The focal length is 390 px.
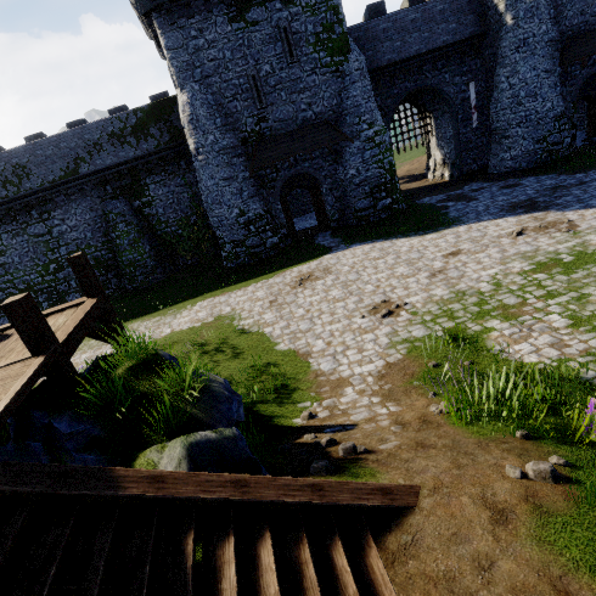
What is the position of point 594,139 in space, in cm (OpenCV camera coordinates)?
(1994, -1070, 2778)

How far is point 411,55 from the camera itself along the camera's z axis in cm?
2564

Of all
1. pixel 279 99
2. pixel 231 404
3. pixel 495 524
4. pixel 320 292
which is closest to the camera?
pixel 495 524

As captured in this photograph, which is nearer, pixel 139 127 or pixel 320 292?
pixel 320 292

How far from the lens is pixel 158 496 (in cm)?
386

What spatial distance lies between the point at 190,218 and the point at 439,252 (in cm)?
1697

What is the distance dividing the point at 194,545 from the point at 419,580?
7.26ft

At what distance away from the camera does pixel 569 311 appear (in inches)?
403

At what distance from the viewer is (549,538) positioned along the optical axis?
4.00m

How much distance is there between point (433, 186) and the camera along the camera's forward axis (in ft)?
99.4

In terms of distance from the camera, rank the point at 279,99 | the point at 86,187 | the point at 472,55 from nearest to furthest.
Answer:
the point at 279,99, the point at 86,187, the point at 472,55

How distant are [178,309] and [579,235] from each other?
16.6 metres

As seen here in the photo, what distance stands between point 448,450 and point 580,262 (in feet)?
31.6

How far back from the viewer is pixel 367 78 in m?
23.1

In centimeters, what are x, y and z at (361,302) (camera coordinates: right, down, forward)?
(224, 16, 1397)

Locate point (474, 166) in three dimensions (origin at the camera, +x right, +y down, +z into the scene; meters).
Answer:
(12.92, -9.66, 29.62)

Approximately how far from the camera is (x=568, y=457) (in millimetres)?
5629

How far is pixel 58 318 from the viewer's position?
8.40m

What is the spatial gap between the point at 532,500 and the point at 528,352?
547 cm

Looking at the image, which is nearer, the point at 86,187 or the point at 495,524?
the point at 495,524

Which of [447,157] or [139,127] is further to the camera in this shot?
[447,157]

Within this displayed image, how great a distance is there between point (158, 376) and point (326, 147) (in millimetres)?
19692

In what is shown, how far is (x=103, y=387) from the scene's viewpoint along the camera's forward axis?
6150 millimetres
